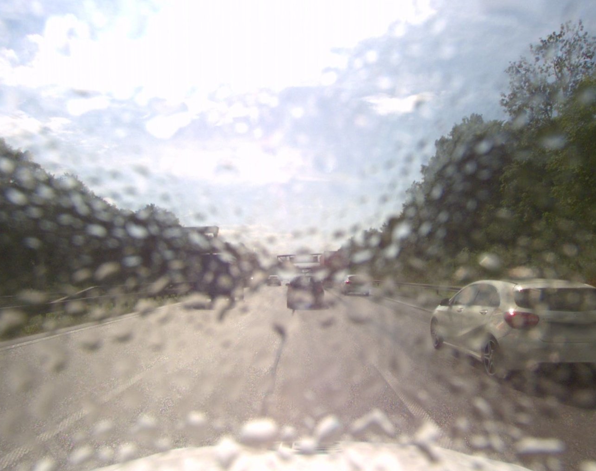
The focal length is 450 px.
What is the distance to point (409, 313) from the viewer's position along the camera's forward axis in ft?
54.1

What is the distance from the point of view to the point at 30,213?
172 feet

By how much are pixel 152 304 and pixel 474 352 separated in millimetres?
18042

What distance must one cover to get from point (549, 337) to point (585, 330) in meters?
0.45

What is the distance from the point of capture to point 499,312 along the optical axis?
6.20 metres

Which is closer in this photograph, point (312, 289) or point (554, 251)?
point (312, 289)

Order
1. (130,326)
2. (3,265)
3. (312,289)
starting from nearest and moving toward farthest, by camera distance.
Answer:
1. (130,326)
2. (312,289)
3. (3,265)

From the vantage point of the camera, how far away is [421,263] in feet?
182

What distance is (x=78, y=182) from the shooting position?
246 ft

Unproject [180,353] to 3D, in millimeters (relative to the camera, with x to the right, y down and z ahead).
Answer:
(-2310, 2299, 8646)

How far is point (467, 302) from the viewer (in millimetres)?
7423

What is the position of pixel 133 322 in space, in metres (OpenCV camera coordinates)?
(-5.46, 2.88, 14.74)

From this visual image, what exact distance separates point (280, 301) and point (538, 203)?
18.5 meters

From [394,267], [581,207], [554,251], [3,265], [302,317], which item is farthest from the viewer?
[394,267]

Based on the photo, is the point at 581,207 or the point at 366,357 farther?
the point at 581,207

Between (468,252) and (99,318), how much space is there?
31055 millimetres

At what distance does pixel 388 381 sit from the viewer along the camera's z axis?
20.6 ft

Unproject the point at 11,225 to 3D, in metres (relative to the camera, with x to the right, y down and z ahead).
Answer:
(-32.70, -1.02, 51.37)

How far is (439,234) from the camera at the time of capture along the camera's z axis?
1922 inches

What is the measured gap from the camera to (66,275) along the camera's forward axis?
6502cm

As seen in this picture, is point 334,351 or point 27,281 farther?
point 27,281

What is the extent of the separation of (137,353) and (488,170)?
39195mm

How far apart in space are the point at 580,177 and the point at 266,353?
75.1 ft
